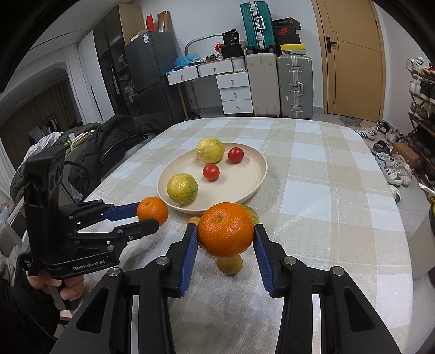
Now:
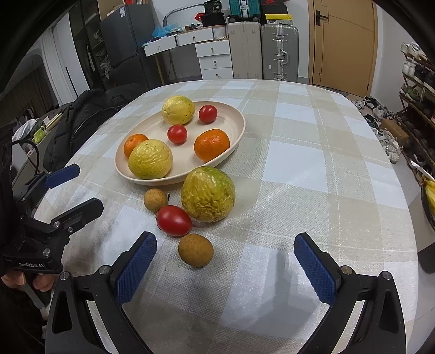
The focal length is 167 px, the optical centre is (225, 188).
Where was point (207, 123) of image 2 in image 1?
[235, 163]
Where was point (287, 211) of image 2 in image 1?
[297, 236]
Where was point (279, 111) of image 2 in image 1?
[295, 151]
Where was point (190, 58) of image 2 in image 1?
[211, 88]
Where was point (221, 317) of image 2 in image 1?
[246, 313]
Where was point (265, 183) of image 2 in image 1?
[281, 215]
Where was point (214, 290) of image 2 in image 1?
[241, 293]
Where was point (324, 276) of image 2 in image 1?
on the gripper
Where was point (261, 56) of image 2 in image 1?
[278, 88]
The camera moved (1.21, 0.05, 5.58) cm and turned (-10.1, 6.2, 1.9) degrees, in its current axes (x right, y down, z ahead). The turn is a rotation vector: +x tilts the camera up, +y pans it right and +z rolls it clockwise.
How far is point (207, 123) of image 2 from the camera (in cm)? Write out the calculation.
Same point in image 1: (235, 163)
Lens distortion: small
Corrected for the turn = (235, 163) rotated by (10.1, -6.2, -1.9) degrees = (216, 132)
Parallax in x = 216 − 207 = 9 px, too small to triangulate
Depth ≈ 26.6 cm
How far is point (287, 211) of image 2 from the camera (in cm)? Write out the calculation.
Same point in image 1: (297, 236)
Lens distortion: too large to triangulate
Depth ≈ 15.6 cm
